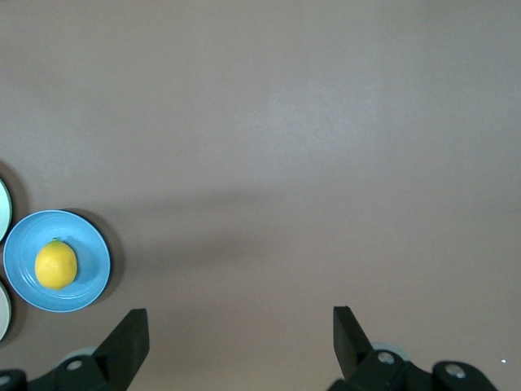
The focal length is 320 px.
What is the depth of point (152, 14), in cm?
55.1
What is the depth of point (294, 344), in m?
0.628
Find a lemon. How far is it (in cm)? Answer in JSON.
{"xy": [55, 265], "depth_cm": 54.6}
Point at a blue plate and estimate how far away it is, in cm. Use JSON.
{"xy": [91, 244], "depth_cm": 59.2}
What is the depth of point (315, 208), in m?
0.593
